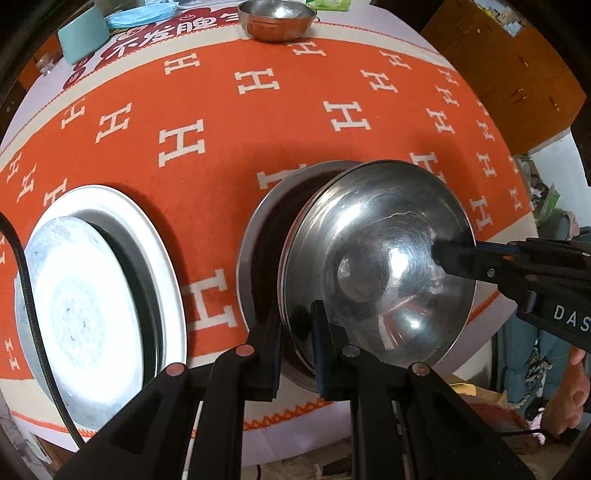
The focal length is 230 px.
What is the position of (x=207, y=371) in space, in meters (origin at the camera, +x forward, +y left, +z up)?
(0.069, 0.031, -0.043)

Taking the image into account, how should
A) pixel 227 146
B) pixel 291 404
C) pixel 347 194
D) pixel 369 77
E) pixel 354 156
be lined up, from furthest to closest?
pixel 369 77 → pixel 354 156 → pixel 227 146 → pixel 291 404 → pixel 347 194

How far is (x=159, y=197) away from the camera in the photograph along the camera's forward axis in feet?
0.528

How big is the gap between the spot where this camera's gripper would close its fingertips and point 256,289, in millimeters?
28

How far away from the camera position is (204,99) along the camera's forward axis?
18.4cm

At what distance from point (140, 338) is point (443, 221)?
198 mm

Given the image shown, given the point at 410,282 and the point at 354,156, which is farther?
the point at 354,156

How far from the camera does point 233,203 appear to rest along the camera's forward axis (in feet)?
0.562

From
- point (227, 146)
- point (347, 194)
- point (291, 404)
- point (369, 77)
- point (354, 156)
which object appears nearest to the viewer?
point (347, 194)

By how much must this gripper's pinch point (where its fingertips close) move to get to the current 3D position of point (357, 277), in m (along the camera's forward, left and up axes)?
(0.002, -0.038, 0.019)

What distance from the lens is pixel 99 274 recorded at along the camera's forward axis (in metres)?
0.124

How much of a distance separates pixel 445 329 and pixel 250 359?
0.395ft

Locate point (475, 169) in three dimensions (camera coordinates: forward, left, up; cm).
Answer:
(24.1, -26.9, 12.0)

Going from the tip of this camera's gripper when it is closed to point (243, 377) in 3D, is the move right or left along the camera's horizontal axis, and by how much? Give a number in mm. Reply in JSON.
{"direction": "left", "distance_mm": 17}

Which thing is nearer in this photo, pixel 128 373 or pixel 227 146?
pixel 128 373

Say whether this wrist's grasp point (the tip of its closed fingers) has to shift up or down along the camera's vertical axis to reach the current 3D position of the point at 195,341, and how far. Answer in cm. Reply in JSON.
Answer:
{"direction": "down", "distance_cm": 3.3}

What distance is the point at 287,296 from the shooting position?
0.104 meters

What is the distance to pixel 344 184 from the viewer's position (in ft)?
0.354

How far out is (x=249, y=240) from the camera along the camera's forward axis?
0.392ft

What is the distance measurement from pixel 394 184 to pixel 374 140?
12.7 centimetres

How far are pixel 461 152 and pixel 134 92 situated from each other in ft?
1.459

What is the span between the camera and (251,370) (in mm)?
72

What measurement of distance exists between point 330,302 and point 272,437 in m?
0.135

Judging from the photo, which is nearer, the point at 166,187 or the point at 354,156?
the point at 166,187

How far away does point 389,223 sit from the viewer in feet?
0.419

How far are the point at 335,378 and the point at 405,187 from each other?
4.08 inches

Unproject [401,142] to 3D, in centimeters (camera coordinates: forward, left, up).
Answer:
(21.7, -12.2, 12.3)
